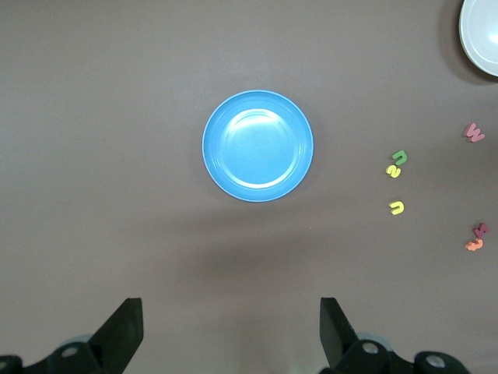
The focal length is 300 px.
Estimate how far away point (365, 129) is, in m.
0.56
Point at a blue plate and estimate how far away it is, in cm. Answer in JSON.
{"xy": [258, 136], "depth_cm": 55.2}
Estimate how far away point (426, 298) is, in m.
0.62
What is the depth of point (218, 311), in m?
0.61
